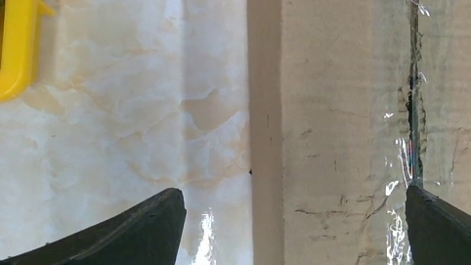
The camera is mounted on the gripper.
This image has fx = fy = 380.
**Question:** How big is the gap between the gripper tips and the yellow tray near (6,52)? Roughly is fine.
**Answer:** Roughly 18 centimeters.

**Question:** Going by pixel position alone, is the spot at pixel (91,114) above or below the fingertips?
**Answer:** In the image, the spot at pixel (91,114) is above the fingertips.

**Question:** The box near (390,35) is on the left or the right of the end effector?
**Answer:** Right, I think.

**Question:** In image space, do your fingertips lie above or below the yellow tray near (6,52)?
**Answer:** The fingertips appear below the yellow tray near (6,52) in the picture.

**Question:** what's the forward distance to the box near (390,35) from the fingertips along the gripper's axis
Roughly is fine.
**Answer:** I'd say 11 centimeters.

